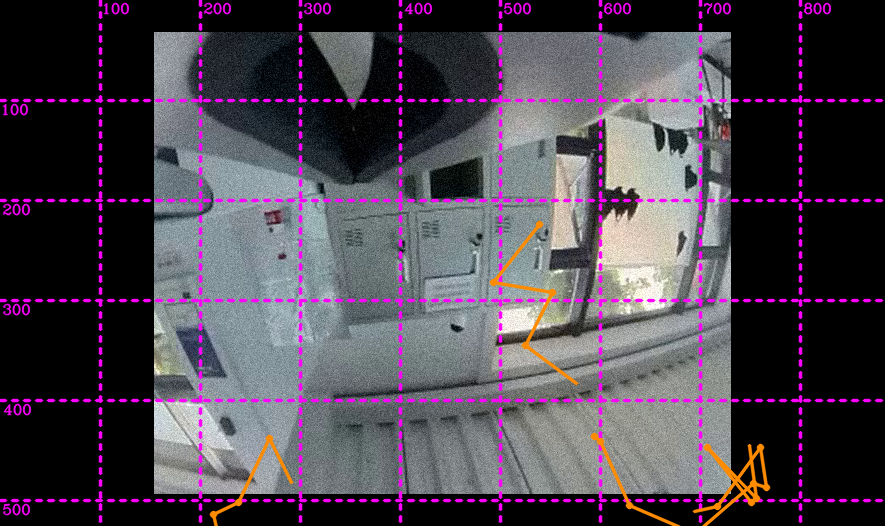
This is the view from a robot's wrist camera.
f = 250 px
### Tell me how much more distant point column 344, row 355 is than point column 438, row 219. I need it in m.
About 0.566 m.

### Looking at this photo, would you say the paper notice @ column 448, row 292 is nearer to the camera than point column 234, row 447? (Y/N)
Y.

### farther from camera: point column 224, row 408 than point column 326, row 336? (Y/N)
Y.

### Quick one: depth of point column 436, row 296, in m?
About 1.086 m.

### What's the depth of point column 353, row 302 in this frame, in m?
About 0.996 m.

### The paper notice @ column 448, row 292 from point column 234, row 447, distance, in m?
About 2.671 m.

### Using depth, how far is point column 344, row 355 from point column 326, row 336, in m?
About 0.553 m.

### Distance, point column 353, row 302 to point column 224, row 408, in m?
About 1.830 m.

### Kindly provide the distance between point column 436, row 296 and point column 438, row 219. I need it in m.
About 0.315 m.

